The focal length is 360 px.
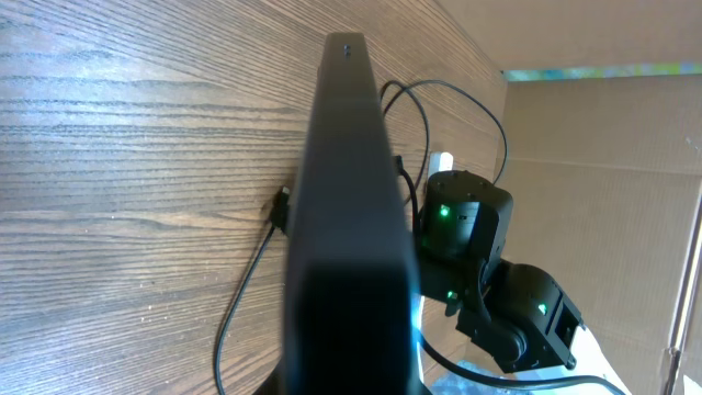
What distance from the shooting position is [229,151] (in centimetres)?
35.0

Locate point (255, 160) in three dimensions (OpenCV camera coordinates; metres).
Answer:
(-0.102, -0.039, 0.374)

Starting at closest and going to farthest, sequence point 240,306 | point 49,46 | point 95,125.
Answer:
1. point 49,46
2. point 95,125
3. point 240,306

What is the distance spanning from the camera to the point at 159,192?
304mm

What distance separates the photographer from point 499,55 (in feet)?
2.75

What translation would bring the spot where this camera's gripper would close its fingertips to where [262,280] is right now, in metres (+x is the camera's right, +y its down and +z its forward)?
(-0.100, 0.060, 0.310)

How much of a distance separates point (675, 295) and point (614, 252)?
0.13 m

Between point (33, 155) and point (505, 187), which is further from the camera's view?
point (505, 187)

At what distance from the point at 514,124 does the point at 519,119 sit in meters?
0.02

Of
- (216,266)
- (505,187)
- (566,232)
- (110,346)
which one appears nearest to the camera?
(110,346)

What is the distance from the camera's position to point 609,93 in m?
0.86

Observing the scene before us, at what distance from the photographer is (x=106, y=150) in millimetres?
268

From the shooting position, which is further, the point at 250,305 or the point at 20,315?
the point at 250,305

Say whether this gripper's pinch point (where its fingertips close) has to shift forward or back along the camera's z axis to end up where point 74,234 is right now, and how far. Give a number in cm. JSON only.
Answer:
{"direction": "forward", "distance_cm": 16.5}

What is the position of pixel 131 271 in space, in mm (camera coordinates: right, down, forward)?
(-184, 61, 295)

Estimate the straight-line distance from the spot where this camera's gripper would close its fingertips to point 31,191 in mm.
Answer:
261

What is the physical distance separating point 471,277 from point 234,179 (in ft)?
0.80

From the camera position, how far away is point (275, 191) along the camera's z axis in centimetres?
40.3

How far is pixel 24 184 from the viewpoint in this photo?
0.771ft

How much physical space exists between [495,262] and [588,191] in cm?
72.9

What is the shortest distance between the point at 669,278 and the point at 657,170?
24.0 centimetres

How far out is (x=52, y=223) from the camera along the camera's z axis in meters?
0.25

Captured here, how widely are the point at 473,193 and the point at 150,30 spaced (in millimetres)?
289

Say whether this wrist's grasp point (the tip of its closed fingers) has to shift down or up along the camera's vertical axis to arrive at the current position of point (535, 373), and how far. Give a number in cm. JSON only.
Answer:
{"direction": "down", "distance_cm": 11.2}

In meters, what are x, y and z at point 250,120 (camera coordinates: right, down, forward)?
(-0.103, -0.080, 0.364)

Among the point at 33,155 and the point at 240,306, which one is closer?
the point at 33,155

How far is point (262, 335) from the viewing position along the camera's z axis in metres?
0.42
